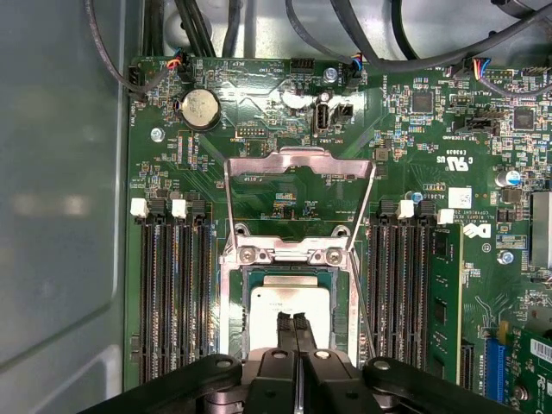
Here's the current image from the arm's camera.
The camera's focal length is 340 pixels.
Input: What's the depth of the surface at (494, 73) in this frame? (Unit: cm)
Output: ~19.4 cm
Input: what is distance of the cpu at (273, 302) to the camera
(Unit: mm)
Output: ~183 mm
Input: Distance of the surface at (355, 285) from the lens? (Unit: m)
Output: ~0.189 m
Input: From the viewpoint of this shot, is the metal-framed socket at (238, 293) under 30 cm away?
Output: Yes
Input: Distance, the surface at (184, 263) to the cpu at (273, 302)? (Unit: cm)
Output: ~5.3 cm
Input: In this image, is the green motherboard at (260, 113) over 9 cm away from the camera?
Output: Yes
